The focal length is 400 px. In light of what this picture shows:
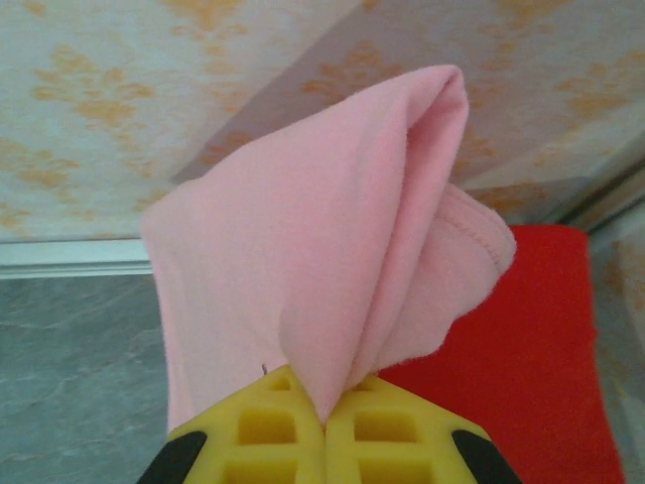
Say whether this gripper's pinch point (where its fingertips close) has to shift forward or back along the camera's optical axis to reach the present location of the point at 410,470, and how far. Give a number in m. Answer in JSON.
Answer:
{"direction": "back", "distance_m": 0.035}

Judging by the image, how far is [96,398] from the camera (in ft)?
0.96

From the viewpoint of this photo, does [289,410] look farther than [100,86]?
No

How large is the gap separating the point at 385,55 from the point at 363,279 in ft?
0.50

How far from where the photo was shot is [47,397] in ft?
0.96

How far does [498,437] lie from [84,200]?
342mm

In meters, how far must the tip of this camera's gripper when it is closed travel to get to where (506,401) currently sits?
0.22

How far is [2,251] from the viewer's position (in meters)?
0.34

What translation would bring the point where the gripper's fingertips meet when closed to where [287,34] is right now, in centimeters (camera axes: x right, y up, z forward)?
(-1.8, 12.9, 8.7)

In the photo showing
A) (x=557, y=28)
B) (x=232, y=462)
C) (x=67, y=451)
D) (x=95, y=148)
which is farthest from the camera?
(x=67, y=451)

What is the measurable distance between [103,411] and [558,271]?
0.35 m

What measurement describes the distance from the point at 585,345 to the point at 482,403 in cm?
8.8

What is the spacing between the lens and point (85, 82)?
0.20m

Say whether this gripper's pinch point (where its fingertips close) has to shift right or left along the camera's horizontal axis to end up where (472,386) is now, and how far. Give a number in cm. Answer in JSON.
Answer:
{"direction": "right", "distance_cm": 9.8}

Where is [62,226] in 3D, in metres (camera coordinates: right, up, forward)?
(-0.227, 0.011, 0.336)

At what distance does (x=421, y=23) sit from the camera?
178 mm

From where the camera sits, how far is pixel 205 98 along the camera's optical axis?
0.702ft

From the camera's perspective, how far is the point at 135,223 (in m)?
0.34

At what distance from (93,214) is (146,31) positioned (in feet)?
0.65

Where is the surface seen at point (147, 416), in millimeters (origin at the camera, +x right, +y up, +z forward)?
(-133, -132, 290)

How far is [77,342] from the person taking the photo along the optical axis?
309 millimetres

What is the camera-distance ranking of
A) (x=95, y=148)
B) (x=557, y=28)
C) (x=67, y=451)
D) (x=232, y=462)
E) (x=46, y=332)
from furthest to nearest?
(x=46, y=332), (x=67, y=451), (x=95, y=148), (x=557, y=28), (x=232, y=462)

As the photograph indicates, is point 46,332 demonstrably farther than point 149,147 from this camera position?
Yes

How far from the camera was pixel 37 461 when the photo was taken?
0.28m

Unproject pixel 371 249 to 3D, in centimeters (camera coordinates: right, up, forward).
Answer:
(0.9, -0.2, 8.2)

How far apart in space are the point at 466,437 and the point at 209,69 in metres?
0.20

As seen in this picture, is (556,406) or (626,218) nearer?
(556,406)
